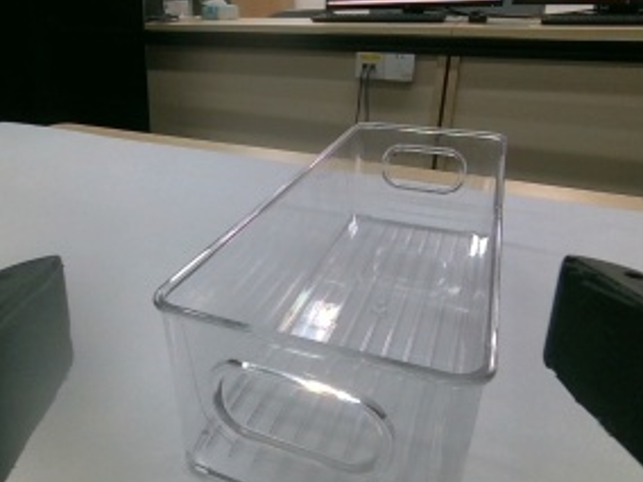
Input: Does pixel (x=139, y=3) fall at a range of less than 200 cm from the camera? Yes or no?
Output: Yes
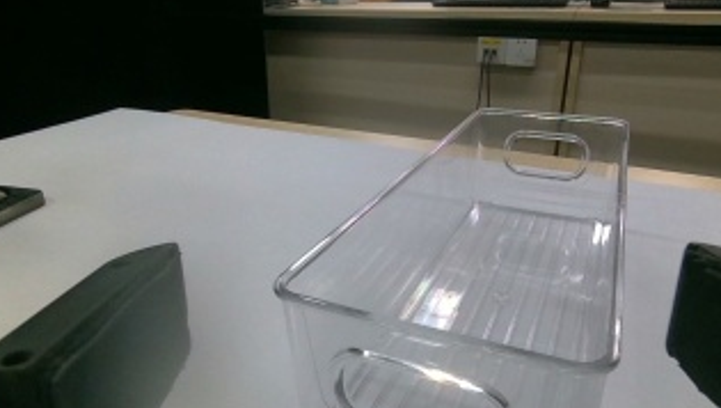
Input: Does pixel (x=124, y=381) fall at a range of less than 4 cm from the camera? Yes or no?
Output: No
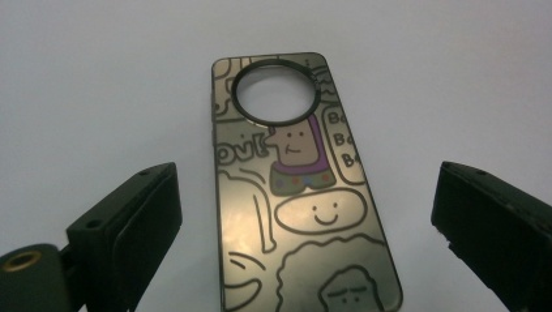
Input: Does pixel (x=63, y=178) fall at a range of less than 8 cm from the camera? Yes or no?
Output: No
